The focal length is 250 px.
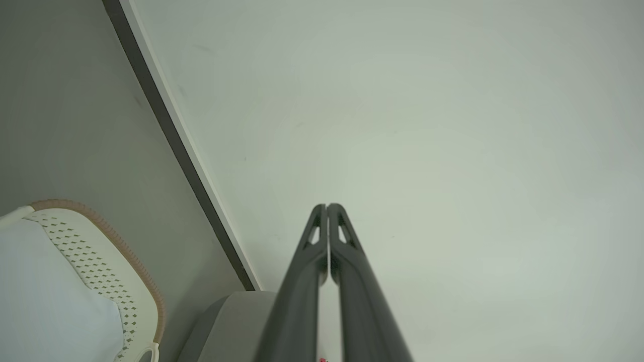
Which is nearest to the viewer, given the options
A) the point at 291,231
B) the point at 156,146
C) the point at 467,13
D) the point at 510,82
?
the point at 467,13

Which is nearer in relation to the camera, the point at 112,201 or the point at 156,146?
the point at 112,201

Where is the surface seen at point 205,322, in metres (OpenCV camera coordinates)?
(-0.330, 0.364, 0.675)

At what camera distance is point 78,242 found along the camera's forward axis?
0.349 meters

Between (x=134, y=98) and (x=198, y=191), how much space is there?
298 mm

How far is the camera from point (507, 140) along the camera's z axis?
59.9 cm

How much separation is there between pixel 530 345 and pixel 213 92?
1.616 meters

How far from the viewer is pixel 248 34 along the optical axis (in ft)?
1.720

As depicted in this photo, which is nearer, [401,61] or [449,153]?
[401,61]

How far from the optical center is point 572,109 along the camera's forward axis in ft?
1.779

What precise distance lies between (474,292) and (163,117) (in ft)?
3.856

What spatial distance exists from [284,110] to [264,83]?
0.246ft

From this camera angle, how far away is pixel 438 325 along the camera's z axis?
1029 mm

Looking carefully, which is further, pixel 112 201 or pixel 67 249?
pixel 112 201

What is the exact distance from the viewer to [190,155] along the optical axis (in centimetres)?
68.2

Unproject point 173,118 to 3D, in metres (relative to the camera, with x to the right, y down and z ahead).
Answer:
(-0.390, -0.193, 0.628)

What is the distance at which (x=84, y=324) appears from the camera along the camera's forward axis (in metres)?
0.378

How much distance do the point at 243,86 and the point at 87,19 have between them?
1.101 feet

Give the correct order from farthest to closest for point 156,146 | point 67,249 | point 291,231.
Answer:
point 291,231 > point 156,146 > point 67,249

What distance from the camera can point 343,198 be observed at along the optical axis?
2.399 ft

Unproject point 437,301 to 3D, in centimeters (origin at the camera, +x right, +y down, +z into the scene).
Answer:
(45.1, 43.0, 94.8)

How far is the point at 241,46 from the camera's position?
0.538 metres

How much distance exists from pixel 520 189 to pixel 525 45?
371 mm
